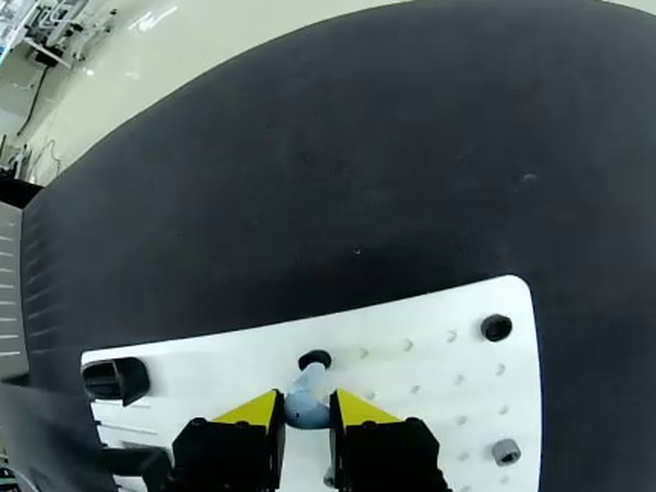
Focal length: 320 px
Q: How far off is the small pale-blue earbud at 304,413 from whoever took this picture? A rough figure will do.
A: 9 cm.
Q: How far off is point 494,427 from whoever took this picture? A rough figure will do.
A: 11 cm.
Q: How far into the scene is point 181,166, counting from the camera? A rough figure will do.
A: 19 cm.
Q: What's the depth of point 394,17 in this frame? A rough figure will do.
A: 17 cm.
